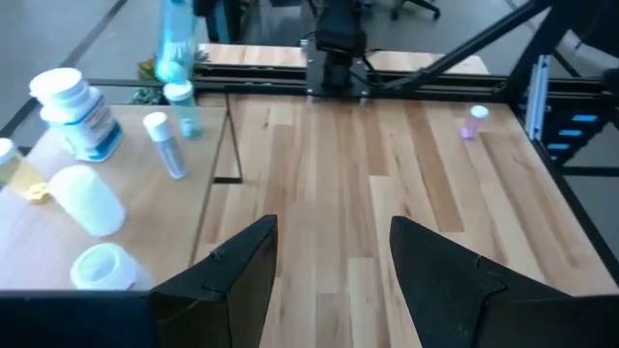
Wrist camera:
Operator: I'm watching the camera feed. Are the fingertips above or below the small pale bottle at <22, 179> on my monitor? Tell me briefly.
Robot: The fingertips appear below the small pale bottle at <22, 179> in the image.
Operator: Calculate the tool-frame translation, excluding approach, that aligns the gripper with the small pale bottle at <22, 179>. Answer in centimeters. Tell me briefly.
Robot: Move 26.7cm to the left and 4.0cm down.
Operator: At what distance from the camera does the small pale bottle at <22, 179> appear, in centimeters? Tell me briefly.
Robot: That's 27.5cm.
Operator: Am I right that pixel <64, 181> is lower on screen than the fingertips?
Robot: No.
